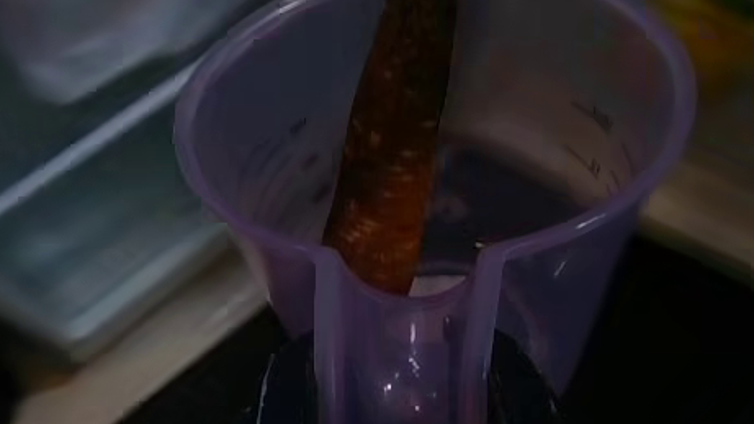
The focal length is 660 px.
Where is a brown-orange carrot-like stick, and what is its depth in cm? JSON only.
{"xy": [388, 166], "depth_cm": 12.2}
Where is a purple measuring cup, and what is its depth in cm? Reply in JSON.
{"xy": [569, 112], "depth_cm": 14.6}
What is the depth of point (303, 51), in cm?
13.9
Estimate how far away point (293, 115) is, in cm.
14.8
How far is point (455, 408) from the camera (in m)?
0.087
